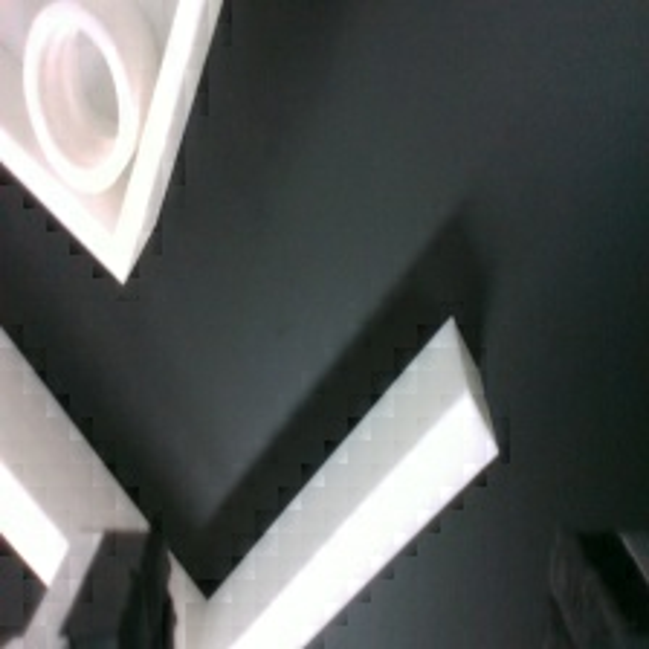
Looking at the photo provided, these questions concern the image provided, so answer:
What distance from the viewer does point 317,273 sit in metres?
0.18

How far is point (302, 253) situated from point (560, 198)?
9.7 cm

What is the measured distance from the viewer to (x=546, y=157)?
0.545 ft

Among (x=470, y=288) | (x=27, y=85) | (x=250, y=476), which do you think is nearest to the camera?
(x=27, y=85)

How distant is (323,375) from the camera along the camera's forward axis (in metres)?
0.20

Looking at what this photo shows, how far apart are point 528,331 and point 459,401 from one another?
4.7 cm

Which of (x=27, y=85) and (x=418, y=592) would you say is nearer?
(x=27, y=85)

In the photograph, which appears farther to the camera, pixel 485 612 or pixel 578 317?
pixel 485 612

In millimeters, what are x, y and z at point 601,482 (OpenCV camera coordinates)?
(122, 41, 206)

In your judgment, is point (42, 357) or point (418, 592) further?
point (418, 592)

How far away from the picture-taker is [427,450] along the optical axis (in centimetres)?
16.4

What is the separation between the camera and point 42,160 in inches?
5.84

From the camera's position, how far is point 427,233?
0.578ft

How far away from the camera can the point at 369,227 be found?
176mm

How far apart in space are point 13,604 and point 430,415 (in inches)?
9.09

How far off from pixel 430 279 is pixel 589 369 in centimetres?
7.1

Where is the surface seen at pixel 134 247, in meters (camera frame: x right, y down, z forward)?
(-0.064, -0.013, 0.152)

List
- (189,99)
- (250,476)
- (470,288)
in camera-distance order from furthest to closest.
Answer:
1. (250,476)
2. (470,288)
3. (189,99)

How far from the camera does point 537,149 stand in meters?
0.17

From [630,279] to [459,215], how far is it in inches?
2.71

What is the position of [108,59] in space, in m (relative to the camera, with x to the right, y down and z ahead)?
(-0.065, -0.043, 0.136)

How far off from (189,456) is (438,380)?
0.374ft

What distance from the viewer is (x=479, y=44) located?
156mm
